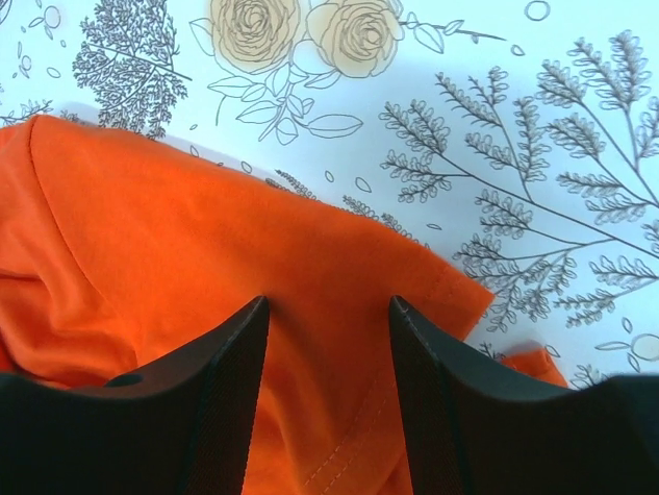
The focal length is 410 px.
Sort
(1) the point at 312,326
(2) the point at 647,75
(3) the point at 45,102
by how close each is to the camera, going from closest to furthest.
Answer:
1. (2) the point at 647,75
2. (1) the point at 312,326
3. (3) the point at 45,102

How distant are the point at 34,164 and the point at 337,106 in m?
0.13

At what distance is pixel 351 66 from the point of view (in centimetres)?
14.2

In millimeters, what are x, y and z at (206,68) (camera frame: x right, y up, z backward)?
(-48, 70, -160)

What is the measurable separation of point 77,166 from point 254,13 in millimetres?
95

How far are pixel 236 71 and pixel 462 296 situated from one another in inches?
4.65

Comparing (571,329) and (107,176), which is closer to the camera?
(571,329)

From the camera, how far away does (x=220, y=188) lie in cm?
15.6

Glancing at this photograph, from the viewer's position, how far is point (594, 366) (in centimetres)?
13.5

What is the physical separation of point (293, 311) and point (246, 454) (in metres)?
0.06

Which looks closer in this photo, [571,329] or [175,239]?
[571,329]

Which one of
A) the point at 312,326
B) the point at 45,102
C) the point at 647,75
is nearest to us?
the point at 647,75

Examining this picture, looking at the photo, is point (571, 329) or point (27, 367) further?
point (27, 367)

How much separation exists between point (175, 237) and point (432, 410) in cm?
12.4

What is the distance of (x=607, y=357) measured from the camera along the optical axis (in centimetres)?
13.3

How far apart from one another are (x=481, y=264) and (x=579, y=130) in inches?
2.00

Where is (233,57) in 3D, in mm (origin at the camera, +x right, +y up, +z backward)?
(-36, 72, -155)

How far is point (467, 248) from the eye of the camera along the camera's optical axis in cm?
14.1

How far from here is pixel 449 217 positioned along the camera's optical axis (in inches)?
5.56

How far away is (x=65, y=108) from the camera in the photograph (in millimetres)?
185

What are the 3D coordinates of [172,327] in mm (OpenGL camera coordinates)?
(-69, -35, -179)

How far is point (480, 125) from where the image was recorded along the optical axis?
133mm

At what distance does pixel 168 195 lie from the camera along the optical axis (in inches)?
6.40
